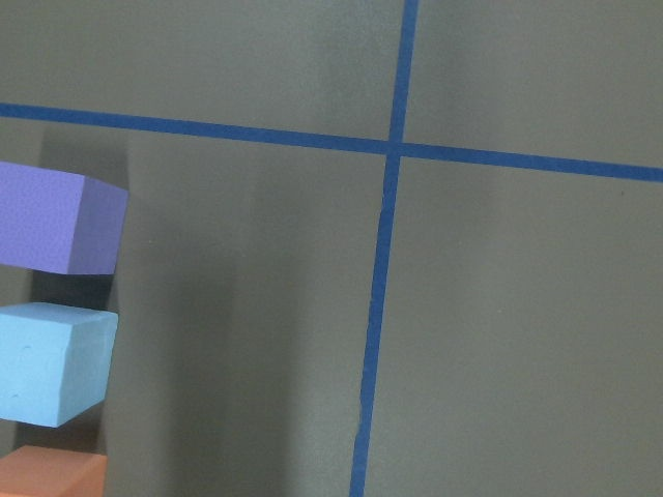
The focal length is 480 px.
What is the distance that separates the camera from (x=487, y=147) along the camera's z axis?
34.7 cm

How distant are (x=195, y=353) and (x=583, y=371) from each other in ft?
0.911

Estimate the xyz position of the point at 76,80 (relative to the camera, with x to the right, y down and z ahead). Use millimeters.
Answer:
(-189, -123, 352)

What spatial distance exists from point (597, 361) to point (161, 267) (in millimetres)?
320

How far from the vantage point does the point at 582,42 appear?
1.145ft

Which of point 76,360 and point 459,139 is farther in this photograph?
point 459,139

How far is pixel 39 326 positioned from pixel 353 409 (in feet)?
0.687

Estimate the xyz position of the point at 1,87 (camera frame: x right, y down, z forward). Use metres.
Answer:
(-0.245, -0.118, 0.352)

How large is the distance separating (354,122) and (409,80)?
5.1cm

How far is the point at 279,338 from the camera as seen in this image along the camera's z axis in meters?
0.343

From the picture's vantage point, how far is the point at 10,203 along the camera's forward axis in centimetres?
28.5

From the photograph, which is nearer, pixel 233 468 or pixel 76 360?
pixel 76 360

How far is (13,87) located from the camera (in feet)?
1.156

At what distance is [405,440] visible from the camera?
1.112 ft

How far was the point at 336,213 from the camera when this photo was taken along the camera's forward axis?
1.135 feet

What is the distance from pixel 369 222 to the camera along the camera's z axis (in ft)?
1.134

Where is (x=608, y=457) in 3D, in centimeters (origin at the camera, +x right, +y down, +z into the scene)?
(19.6, 14.9, 33.7)

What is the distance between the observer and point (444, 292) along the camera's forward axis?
1.125 ft

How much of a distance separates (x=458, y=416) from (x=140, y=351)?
0.762ft

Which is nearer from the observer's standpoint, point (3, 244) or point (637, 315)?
point (3, 244)

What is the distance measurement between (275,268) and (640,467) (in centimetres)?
29.6
